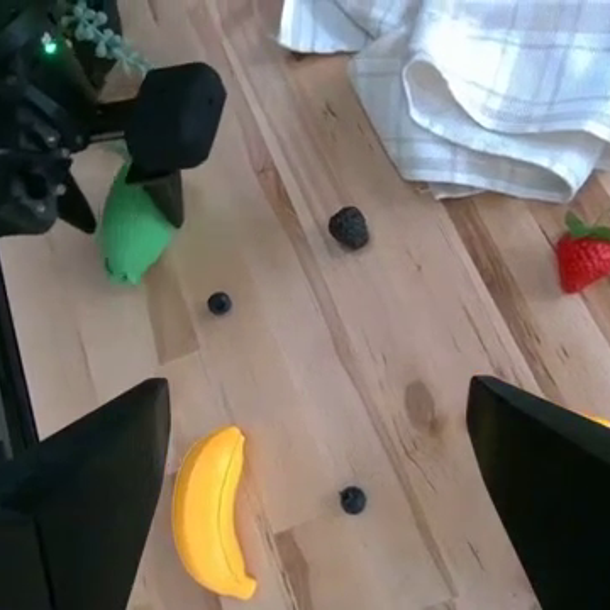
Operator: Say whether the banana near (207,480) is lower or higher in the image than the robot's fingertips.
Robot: lower
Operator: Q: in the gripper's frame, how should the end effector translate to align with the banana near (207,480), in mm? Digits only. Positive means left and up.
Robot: (49, -151)
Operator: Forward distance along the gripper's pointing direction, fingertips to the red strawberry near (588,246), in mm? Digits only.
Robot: 192
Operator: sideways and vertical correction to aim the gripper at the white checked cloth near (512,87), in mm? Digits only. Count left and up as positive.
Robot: (-135, 63)
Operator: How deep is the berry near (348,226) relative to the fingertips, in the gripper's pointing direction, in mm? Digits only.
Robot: 245
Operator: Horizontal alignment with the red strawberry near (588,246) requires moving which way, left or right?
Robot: right
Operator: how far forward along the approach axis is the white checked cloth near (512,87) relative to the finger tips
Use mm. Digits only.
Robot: 264
